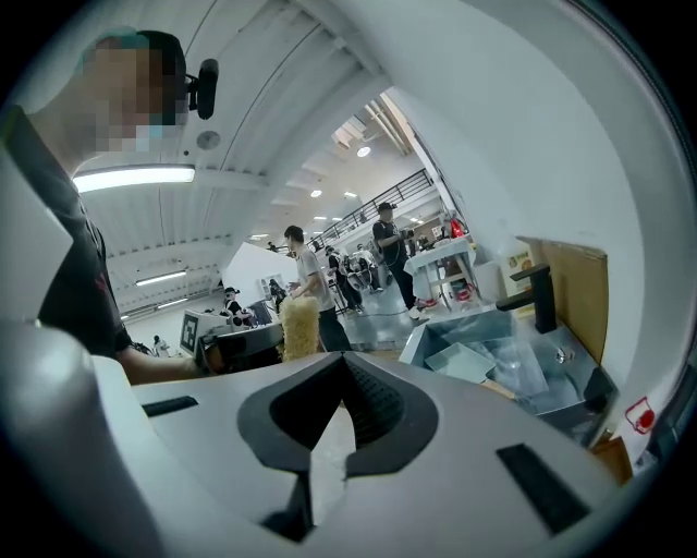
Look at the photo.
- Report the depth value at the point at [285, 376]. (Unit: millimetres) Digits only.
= 69
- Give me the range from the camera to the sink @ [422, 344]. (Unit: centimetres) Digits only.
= 56.4
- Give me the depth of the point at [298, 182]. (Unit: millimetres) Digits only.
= 5421
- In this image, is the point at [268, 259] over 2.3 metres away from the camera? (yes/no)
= Yes
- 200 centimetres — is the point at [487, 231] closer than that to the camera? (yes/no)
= Yes
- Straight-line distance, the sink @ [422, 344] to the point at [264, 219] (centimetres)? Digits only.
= 696.1
